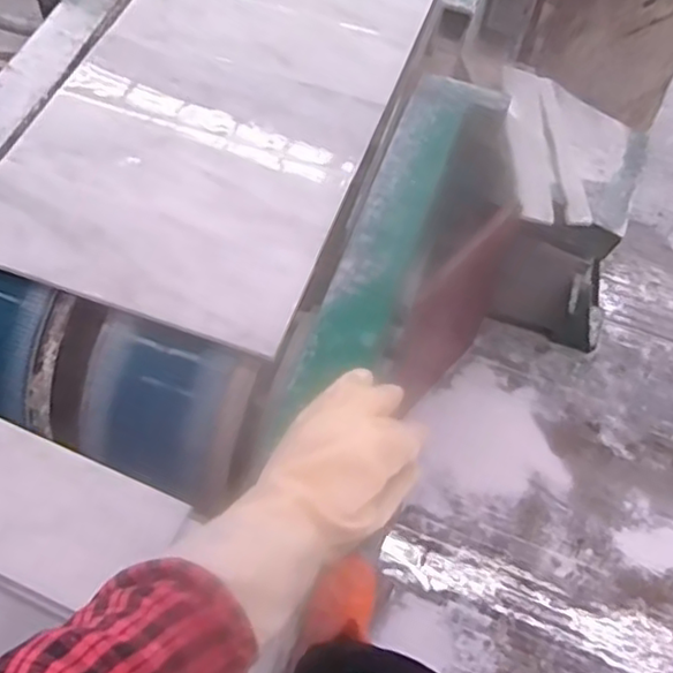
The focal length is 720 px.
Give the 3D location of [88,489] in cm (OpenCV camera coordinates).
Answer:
(-19.1, 11.8, 55.1)

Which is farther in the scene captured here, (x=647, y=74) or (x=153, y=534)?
(x=647, y=74)

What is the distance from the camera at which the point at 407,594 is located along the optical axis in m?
1.211

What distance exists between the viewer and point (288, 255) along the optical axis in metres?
0.622

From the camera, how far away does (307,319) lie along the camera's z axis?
642 mm

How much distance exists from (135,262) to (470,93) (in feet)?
1.320

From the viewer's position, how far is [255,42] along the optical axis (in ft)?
2.534

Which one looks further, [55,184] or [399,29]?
[399,29]

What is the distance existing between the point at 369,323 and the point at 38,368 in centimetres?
28.2

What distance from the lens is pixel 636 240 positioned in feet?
5.270

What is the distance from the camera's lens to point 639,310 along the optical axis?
1.518 m

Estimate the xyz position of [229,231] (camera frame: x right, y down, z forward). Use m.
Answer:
(-0.093, -0.091, 0.629)

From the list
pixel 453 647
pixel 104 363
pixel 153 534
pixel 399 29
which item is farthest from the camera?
pixel 453 647

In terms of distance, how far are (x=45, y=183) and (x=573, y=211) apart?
836mm

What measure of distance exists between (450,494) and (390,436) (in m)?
0.807

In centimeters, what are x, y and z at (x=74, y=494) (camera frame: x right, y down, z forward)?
(-20.0, 12.1, 54.6)

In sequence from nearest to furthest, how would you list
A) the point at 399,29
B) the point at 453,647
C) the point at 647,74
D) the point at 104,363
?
the point at 104,363, the point at 399,29, the point at 453,647, the point at 647,74

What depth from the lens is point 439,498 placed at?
1290 millimetres

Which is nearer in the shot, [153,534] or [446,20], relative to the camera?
[153,534]

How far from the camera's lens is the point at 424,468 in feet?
4.335

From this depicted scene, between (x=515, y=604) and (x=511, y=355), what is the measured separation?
1.561ft

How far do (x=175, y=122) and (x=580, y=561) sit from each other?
997 millimetres

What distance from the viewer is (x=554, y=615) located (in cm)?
119.6
